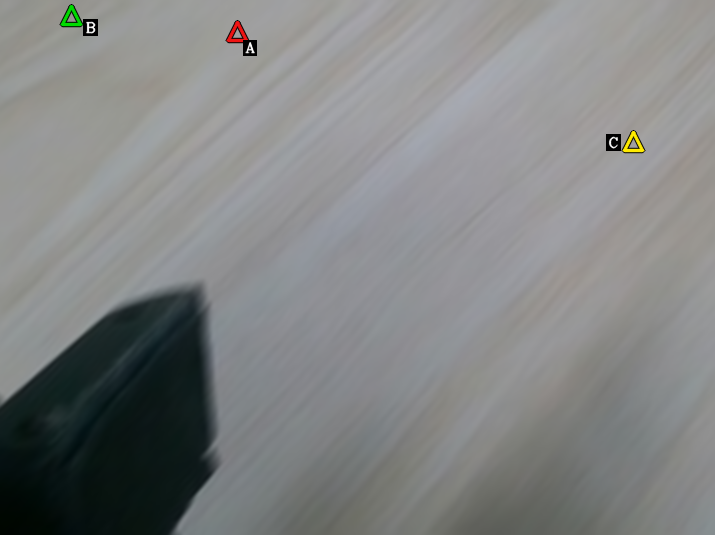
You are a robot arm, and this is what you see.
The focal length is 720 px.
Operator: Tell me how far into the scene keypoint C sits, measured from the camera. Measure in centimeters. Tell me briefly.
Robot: In this image, the depth of keypoint C is roughly 16.2 cm.
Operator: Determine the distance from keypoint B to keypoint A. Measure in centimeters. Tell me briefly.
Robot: The distance of keypoint B from keypoint A is about 4.1 cm.
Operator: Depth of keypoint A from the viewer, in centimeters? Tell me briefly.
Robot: Keypoint A appears at a camera distance of 17.9 cm.
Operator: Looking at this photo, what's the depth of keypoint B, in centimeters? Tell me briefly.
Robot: The z-distance from the camera to keypoint B is 18.3 cm.
